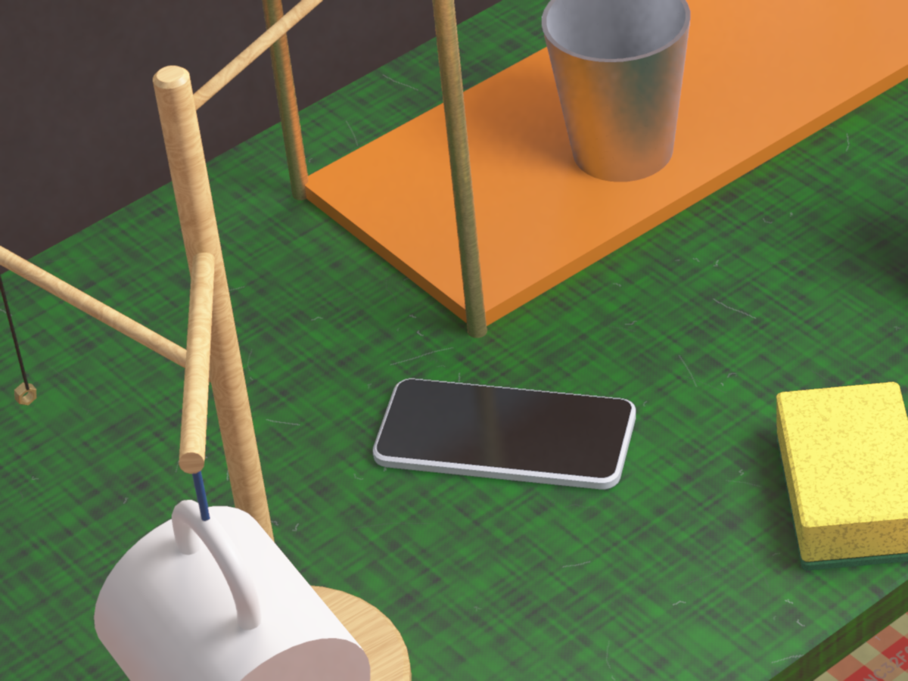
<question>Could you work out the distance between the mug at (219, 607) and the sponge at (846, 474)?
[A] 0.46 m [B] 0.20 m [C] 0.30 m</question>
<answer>[A]</answer>
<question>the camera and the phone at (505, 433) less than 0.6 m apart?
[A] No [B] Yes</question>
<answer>[A]</answer>
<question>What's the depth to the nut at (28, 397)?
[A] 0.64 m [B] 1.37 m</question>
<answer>[B]</answer>
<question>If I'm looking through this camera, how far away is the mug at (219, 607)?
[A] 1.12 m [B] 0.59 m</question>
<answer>[A]</answer>
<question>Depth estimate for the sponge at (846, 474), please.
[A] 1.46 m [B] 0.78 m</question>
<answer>[A]</answer>
